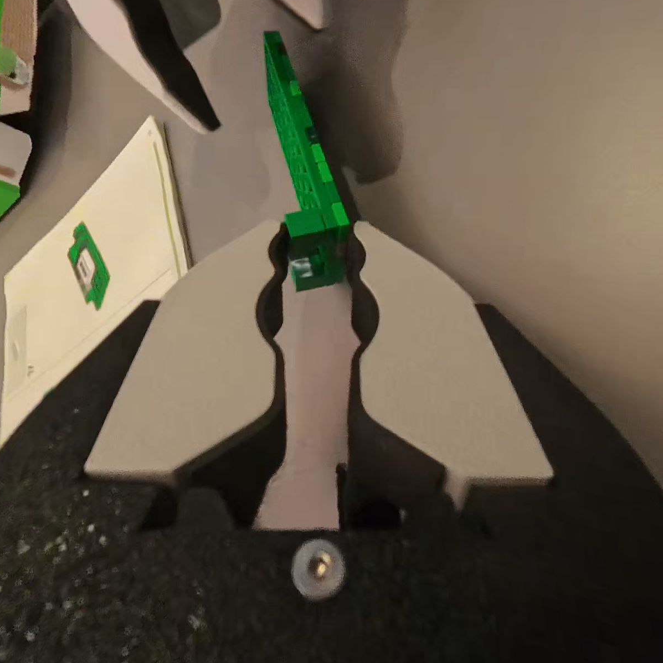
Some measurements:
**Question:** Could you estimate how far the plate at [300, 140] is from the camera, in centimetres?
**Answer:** 13.0 cm

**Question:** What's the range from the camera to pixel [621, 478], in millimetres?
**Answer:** 69 mm

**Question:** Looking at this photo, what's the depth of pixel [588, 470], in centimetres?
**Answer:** 7.0 cm

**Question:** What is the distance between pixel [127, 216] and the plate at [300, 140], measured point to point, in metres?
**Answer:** 0.145 m

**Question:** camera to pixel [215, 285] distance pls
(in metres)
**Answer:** 0.098 m

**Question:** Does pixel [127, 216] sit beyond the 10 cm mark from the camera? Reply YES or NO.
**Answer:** YES

